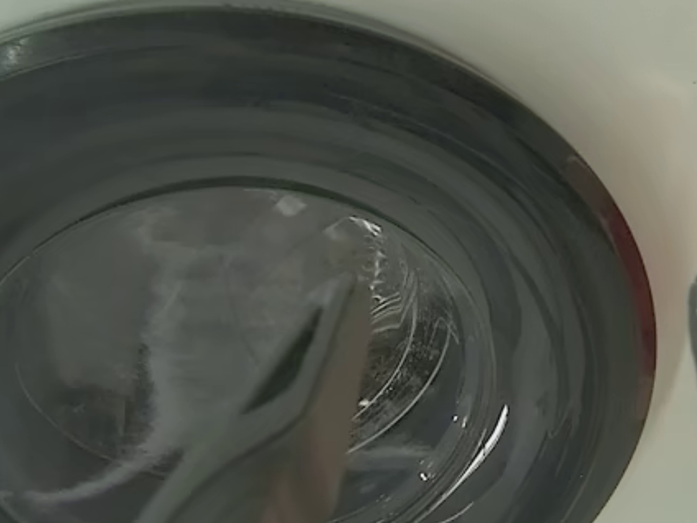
Which of the spot at pixel (595, 23) and the spot at pixel (434, 262) is the camera farther from? The spot at pixel (434, 262) is the farther one.
What distance is the spot at pixel (314, 7) from the camera at in centimetres? 40 cm or so.
Which is the far one, the spot at pixel (293, 0) or the spot at pixel (4, 293)? The spot at pixel (4, 293), by depth.
So how far is the spot at pixel (313, 226) from the spot at pixel (314, 7) in centimetres? Straight line: 13 cm.
Which object lies further away from the lens, the spot at pixel (313, 226) or the spot at pixel (520, 175)? The spot at pixel (313, 226) is deeper.
